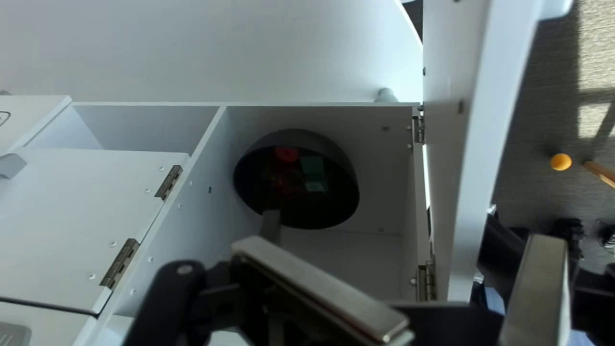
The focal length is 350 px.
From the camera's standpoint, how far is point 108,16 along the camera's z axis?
1.613 feet

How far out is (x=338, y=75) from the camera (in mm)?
502

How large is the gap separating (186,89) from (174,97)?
0.033 metres

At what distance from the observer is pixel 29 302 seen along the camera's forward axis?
28.4 cm

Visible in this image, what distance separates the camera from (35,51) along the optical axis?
1.834ft

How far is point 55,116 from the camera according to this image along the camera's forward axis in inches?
19.64

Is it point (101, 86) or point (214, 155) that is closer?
point (214, 155)

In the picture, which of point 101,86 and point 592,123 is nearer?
point 101,86

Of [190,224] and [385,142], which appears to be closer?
[190,224]

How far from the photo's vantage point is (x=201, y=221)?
416 mm

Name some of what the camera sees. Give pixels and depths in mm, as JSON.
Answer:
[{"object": "dark bowl", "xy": [316, 211], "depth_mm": 520}, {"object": "cabinet", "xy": [204, 216], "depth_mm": 424}]

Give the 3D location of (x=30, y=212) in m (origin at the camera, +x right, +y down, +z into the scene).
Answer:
(-0.284, 0.038, 0.359)

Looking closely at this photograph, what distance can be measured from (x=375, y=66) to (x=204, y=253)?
0.332m

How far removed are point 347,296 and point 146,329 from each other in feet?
0.153

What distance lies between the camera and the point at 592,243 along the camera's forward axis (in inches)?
72.56

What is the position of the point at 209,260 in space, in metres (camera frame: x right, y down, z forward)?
(-0.124, 0.106, 0.438)

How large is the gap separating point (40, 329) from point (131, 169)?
17.2 cm

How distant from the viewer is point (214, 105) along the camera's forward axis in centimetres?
47.5
